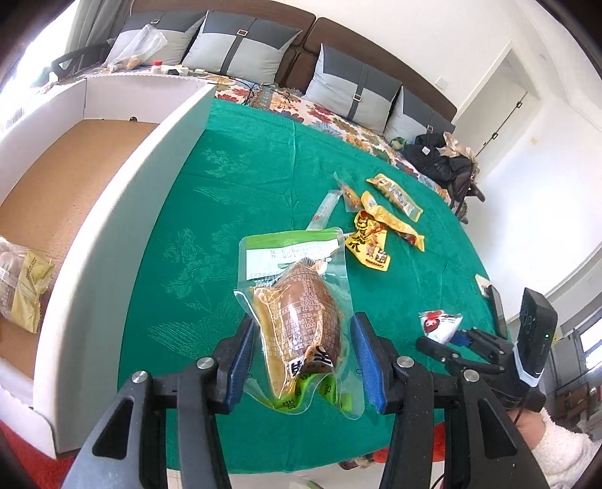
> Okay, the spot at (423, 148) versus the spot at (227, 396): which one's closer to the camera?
spot at (227, 396)
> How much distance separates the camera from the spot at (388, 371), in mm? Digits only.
71
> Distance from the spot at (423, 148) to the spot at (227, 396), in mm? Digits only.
1590
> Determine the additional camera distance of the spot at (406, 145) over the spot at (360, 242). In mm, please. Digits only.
895
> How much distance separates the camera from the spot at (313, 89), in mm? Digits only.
1068
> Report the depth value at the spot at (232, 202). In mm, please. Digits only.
293
